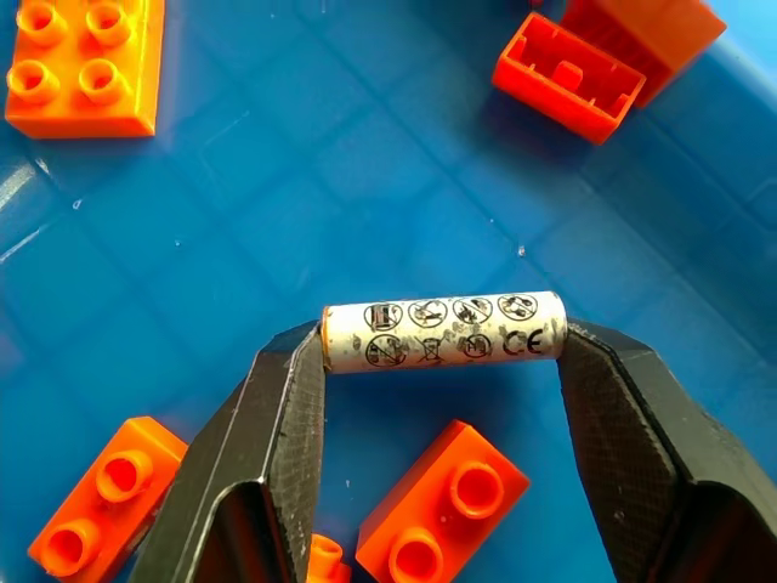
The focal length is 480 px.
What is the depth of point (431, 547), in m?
0.082
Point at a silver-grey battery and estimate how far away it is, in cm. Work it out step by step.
Position in the image: (443, 332)
Edges: (321, 340), (566, 323)
Span in the image = sqrt((566 - 321)^2 + (340 - 323)^2) = 246 px
Actual span: about 4.9 cm
Distance = focal length * actual span / span in the image = 480 * 4.9 / 246 = 9.6 cm
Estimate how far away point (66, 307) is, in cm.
10.7
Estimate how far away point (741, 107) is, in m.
0.122
